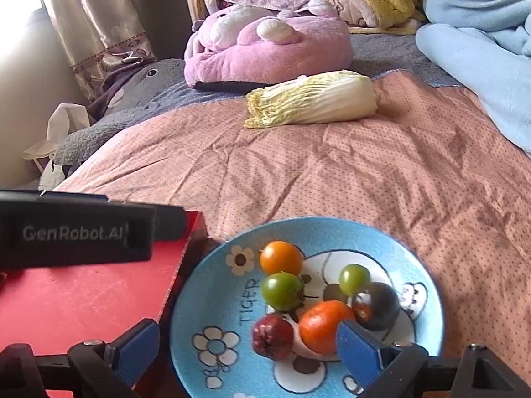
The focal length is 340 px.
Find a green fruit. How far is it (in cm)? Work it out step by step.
Position in the image: (283, 293)
Edges: (261, 291), (303, 291)
Size in pixels = 303 − 261 = 42 px
True size ≈ 3.4 cm
Distance = focal length × true size / size in pixels = 340 × 3.4 / 42 = 27.5 cm
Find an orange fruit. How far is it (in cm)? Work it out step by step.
Position in the image: (321, 320)
Edges: (310, 348), (338, 300)
Size in pixels = √((338 − 310)² + (348 − 300)²) = 56 px
True size ≈ 3.9 cm
Distance = focal length × true size / size in pixels = 340 × 3.9 / 56 = 23.7 cm
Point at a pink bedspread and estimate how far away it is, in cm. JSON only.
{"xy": [427, 170], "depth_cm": 34.6}
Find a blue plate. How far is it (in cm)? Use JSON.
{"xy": [232, 382], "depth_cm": 23.9}
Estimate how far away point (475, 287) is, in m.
0.235
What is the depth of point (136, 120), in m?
0.744
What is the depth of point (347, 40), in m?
0.586
